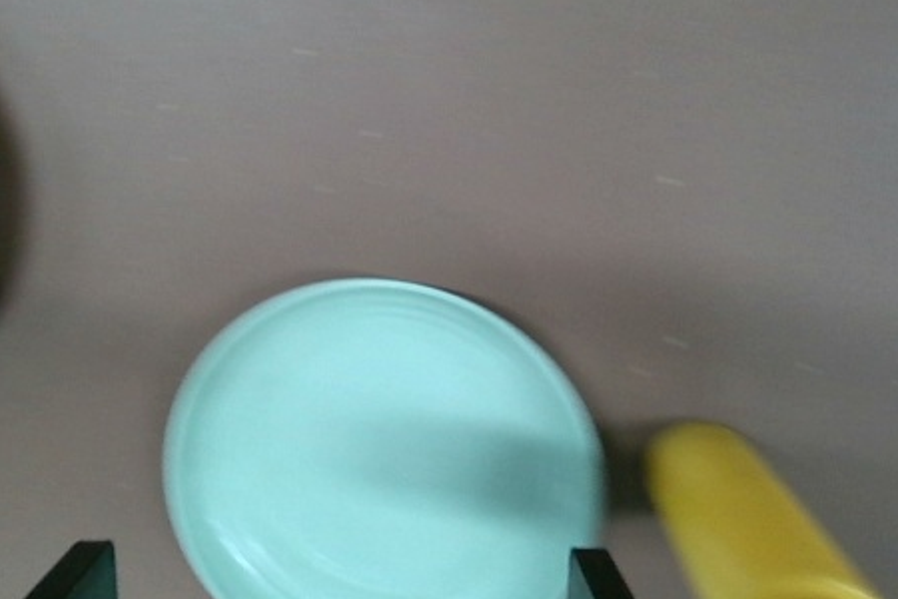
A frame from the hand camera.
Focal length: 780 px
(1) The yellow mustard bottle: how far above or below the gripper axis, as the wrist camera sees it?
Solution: 4.2 centimeters down in the wrist view.
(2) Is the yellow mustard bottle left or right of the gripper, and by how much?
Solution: Roughly 12.6 centimeters right for the yellow mustard bottle.
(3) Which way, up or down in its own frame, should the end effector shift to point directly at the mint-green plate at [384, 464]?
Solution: Go down.
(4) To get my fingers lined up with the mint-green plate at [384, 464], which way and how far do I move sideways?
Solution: Estimate: 0.5 centimeters right.
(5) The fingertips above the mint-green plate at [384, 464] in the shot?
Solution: No.
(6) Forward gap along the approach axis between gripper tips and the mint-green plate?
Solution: 20.2 centimeters in the pointing direction.
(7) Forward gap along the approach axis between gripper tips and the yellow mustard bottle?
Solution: About 6.0 centimeters.
